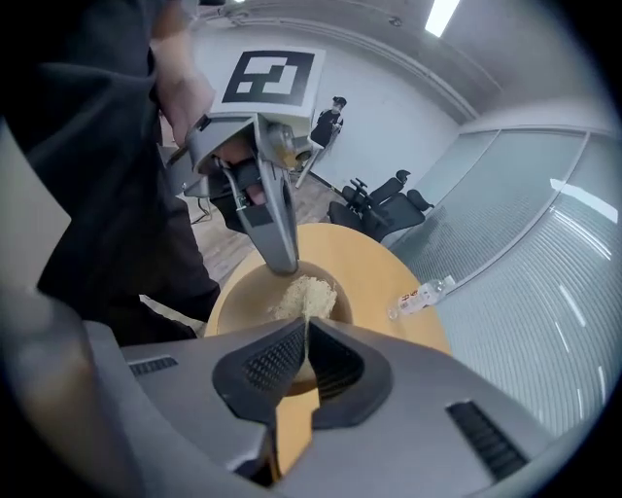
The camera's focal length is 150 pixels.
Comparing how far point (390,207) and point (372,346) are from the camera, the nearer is point (372,346).
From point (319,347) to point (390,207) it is 174 cm.
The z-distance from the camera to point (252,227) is 10 cm.
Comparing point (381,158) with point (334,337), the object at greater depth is point (381,158).
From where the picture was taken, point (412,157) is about 204 cm away.
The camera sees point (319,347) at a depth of 9 cm.
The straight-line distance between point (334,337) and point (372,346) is 2 cm.
